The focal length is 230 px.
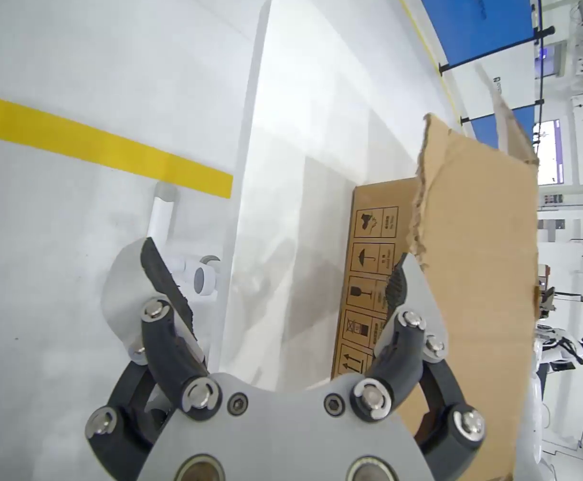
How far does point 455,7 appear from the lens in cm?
229.8

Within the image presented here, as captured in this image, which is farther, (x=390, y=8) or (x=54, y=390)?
(x=390, y=8)

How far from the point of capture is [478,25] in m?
2.41

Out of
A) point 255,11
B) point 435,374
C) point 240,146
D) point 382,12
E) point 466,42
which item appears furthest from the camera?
point 466,42

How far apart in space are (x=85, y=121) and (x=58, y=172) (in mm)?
161

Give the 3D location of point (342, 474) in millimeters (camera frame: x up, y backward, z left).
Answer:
(-50, -45, -11)

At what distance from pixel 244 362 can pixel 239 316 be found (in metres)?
0.04

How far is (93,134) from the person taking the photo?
0.60m

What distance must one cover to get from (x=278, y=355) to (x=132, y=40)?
38.91 inches

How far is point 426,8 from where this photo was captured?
238.9cm

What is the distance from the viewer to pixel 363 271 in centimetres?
25.2

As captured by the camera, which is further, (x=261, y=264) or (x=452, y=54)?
(x=452, y=54)

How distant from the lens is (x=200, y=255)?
80.5 cm

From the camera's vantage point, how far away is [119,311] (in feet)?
0.27

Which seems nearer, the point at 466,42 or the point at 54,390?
the point at 54,390

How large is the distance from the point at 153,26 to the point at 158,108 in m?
0.28

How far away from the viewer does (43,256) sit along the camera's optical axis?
20.88 inches

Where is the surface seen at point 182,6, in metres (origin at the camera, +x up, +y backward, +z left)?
(0.836, -0.759, 0.390)

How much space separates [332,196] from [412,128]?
8.762 ft

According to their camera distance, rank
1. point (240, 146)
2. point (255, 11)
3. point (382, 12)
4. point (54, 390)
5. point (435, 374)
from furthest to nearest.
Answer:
point (382, 12)
point (255, 11)
point (54, 390)
point (240, 146)
point (435, 374)

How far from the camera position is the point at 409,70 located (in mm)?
2311

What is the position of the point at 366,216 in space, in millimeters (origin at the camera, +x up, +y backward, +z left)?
(27, -261, -85)

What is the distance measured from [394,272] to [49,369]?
87.5 cm
